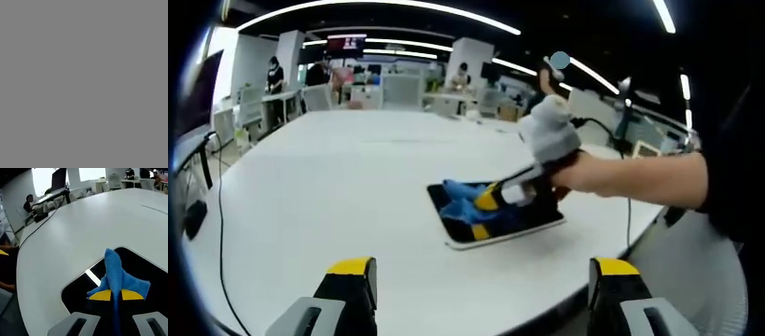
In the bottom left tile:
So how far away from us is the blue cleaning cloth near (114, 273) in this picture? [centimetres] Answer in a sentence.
The blue cleaning cloth near (114, 273) sits 11.6 centimetres from the camera.
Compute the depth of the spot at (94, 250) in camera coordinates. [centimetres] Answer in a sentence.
Along the camera's viewing axis, the spot at (94, 250) is 20.7 centimetres out.
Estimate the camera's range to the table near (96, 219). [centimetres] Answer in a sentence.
The camera is separated from the table near (96, 219) by 31.4 centimetres.
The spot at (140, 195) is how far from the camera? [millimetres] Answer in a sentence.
The spot at (140, 195) lies at roughly 483 millimetres from the camera.
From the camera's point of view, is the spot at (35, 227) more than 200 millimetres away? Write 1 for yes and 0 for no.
1
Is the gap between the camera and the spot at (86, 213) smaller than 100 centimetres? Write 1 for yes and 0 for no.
1
